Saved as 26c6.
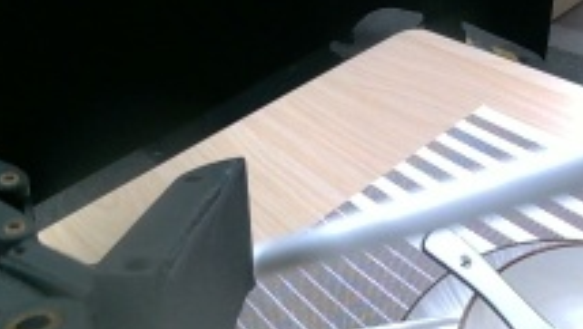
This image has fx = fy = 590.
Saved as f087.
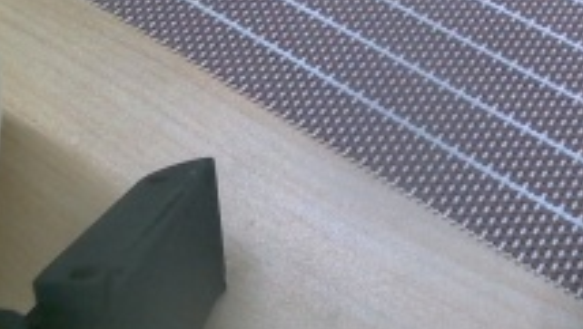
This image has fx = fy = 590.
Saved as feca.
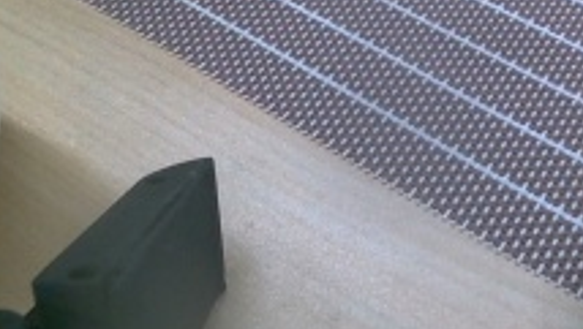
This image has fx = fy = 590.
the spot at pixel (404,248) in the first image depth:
15.0 inches
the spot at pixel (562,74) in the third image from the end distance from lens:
63.2 inches
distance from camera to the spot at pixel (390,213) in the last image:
4.3 inches
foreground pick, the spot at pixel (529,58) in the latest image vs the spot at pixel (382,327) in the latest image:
The spot at pixel (382,327) in the latest image
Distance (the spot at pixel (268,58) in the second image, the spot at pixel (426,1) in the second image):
1.5 inches
